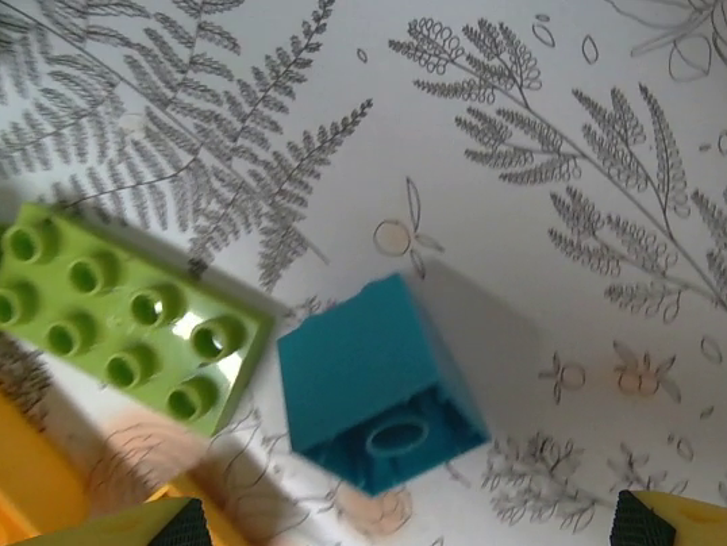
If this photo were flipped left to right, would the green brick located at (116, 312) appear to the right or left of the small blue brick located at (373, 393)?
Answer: right
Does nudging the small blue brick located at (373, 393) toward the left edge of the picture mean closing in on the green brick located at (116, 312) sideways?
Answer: yes
